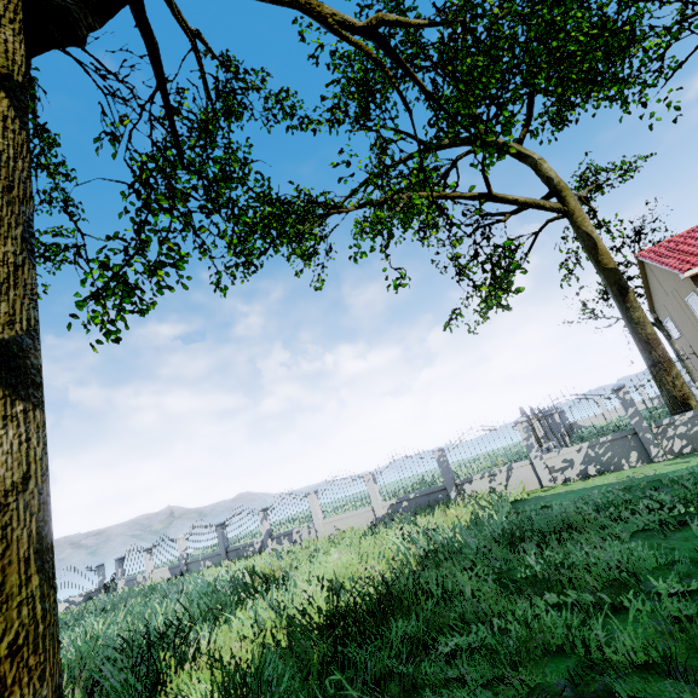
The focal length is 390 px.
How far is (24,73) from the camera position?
3.76 meters

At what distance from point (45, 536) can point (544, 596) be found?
5342mm

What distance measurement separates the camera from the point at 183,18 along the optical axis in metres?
13.1

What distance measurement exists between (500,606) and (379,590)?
7.66 ft

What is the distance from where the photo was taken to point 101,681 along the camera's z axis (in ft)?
18.1

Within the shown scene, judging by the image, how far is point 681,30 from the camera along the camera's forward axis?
28.4ft

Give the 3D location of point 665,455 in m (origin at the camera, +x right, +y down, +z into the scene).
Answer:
(9.82, 3.30, 12.11)

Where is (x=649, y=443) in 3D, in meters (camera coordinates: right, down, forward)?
(8.96, 2.82, 11.67)

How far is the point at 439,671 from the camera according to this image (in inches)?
154

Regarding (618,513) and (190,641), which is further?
(618,513)

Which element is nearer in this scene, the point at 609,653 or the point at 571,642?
the point at 609,653

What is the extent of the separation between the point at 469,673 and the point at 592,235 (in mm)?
21797

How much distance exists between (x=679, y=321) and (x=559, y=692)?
29.0 meters

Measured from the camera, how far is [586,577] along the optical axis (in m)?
4.75

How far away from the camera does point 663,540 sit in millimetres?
5469

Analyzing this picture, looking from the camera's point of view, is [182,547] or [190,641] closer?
[190,641]

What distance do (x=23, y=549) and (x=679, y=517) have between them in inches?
327

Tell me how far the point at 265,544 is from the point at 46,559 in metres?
17.9

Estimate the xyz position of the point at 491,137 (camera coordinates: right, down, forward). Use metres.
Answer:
(4.19, -6.22, 11.44)

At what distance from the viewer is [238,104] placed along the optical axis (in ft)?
61.5

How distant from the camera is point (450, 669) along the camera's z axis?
3.80 meters

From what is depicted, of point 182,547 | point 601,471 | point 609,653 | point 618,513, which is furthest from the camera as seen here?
point 182,547

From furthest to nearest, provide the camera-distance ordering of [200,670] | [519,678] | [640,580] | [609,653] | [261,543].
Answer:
[261,543]
[200,670]
[640,580]
[519,678]
[609,653]
